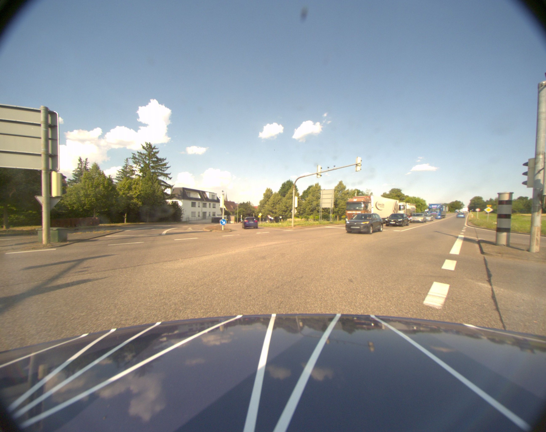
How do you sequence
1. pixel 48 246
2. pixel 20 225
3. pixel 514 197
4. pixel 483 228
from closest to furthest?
pixel 514 197 < pixel 48 246 < pixel 483 228 < pixel 20 225

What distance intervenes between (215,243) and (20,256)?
7.36 meters

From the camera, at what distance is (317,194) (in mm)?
43796

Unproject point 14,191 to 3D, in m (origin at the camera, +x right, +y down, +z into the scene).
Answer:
(-18.87, -1.90, 13.93)

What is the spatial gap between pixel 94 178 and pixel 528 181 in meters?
37.6

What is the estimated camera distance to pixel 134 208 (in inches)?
1323

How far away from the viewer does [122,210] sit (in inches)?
1110

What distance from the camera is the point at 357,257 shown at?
761 centimetres

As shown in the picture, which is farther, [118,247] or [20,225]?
[20,225]

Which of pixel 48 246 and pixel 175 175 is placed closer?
pixel 48 246

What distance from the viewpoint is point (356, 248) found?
31.6ft

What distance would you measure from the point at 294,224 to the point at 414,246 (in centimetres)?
1564

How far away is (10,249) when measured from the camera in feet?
28.2

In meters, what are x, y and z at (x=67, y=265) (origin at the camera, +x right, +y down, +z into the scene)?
(-6.78, 1.55, 6.31)

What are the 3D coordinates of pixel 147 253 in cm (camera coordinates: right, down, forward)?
(-544, 150, 827)

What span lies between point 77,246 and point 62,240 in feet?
2.60

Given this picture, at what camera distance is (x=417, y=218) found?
3116 centimetres

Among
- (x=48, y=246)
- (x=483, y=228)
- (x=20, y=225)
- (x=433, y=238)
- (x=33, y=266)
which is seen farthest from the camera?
(x=20, y=225)

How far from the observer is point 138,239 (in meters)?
12.6

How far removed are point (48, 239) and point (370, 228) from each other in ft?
61.3

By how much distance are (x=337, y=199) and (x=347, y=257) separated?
3842 cm

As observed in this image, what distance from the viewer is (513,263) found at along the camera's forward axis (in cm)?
639

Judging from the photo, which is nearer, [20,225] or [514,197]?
[514,197]
